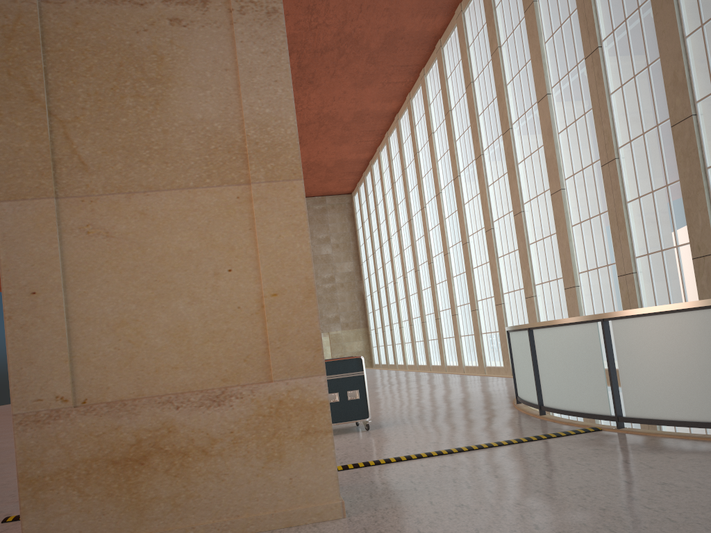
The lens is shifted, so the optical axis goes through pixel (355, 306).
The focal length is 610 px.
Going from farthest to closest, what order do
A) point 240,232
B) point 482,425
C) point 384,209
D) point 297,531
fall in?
point 384,209 > point 482,425 > point 240,232 > point 297,531

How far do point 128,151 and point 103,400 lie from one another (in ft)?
8.26

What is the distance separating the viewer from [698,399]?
7.98 m

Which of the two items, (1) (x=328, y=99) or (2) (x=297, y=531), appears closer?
(2) (x=297, y=531)

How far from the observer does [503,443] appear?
915 cm

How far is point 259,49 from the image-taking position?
21.4 feet

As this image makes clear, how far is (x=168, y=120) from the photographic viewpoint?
250 inches

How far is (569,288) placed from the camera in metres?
22.0

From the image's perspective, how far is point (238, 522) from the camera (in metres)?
6.05

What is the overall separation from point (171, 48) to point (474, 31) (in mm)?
25000

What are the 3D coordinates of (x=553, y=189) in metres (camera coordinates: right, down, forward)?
(7.21, -4.28, 22.34)

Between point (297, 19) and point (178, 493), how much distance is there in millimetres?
27435

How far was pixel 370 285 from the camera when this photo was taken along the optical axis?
57730 mm

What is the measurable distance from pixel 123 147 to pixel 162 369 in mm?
2294

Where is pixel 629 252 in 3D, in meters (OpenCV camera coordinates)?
(8.19, -1.61, 18.37)

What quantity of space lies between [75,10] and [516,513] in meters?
6.62

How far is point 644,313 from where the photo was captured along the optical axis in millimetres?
8525

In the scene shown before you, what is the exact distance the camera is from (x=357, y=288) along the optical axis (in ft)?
202

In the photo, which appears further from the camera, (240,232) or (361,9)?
(361,9)

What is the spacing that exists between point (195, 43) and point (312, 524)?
16.8 feet

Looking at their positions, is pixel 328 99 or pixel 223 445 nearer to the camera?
pixel 223 445

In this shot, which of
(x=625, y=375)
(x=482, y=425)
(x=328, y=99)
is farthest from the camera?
(x=328, y=99)

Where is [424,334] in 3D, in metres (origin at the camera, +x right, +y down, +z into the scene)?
(4.64, 1.84, 41.26)
